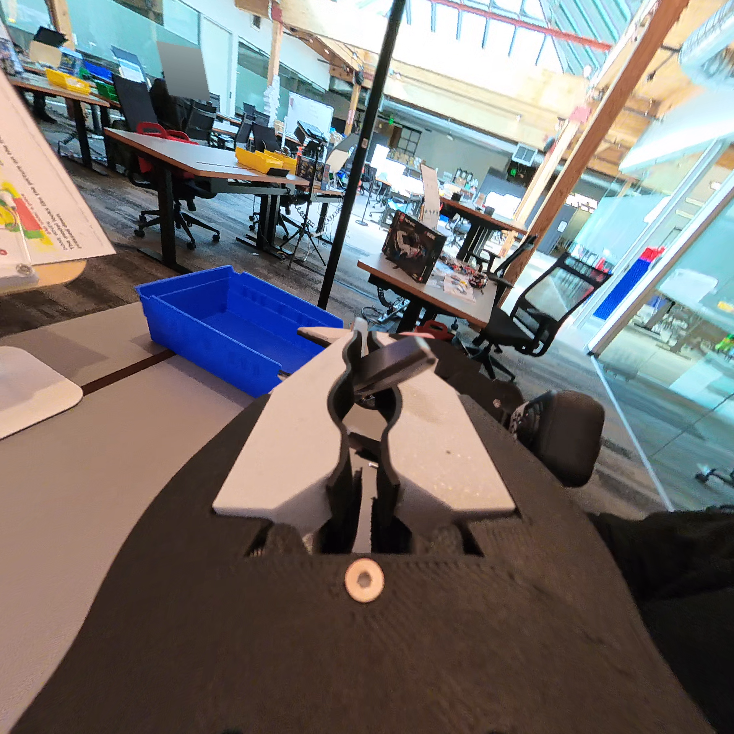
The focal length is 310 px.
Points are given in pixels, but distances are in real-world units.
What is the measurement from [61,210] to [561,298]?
8.014 feet

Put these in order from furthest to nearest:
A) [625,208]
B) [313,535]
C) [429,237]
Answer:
[625,208]
[429,237]
[313,535]

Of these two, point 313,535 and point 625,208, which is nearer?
point 313,535

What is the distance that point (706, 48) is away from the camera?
2.53m

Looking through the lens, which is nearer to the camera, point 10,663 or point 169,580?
point 169,580

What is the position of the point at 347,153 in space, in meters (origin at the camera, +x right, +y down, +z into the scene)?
(-0.197, -2.172, 3.138)

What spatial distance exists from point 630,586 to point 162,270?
2.77 metres

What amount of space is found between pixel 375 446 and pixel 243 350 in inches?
12.81

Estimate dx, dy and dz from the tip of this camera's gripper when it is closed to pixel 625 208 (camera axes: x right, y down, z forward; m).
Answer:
(4.083, -2.496, 4.717)

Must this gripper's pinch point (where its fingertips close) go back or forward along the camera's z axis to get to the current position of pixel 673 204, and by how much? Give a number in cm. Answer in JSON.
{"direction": "forward", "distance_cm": 349.5}

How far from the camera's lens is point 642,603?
0.31 m

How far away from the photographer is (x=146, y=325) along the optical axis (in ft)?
1.89

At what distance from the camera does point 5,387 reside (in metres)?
0.39

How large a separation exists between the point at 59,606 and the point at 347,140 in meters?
3.57

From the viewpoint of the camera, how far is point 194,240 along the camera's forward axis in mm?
2631

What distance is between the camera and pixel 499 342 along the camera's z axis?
6.764ft

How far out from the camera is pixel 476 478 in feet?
0.23

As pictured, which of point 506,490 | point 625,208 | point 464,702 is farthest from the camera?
point 625,208

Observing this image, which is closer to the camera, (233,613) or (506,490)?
(233,613)

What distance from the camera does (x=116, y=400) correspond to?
0.43m

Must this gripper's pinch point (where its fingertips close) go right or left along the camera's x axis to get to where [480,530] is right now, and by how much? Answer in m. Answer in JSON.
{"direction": "right", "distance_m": 0.022}

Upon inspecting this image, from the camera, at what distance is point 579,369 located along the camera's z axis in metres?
3.31

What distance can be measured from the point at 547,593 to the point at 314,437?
56 mm

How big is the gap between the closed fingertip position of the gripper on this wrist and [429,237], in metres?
1.62

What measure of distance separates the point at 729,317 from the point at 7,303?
483.5 centimetres

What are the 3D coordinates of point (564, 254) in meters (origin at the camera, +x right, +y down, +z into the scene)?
(1.417, -0.804, 2.205)

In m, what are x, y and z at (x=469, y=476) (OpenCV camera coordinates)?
(0.023, 0.025, 0.070)
